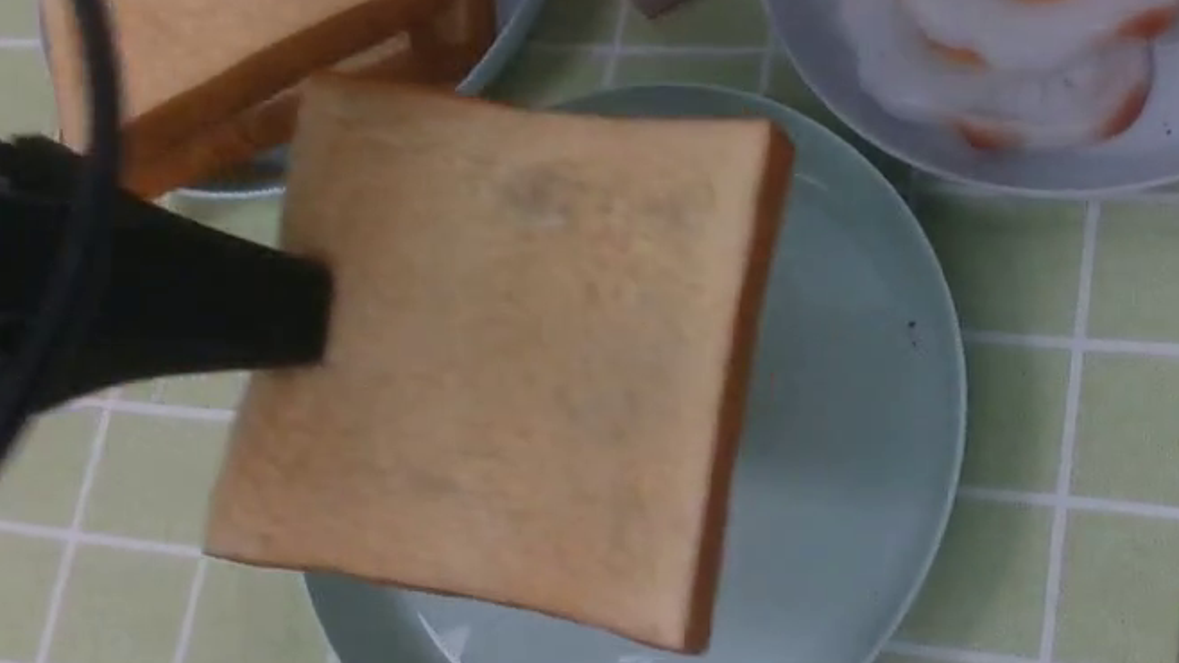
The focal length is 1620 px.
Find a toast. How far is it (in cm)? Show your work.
Position in the image: (491, 457)
Endpoints: (455, 593), (540, 112)
Span in the image = √((540 - 455)² + (593 - 112)²) = 488 px
Real span ≈ 10.9 cm
Depth = focal length · real span / span in the image = 1620 · 10.9 / 488 = 36.2 cm
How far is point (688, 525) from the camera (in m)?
0.340
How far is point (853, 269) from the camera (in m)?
0.423
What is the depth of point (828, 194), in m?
0.426
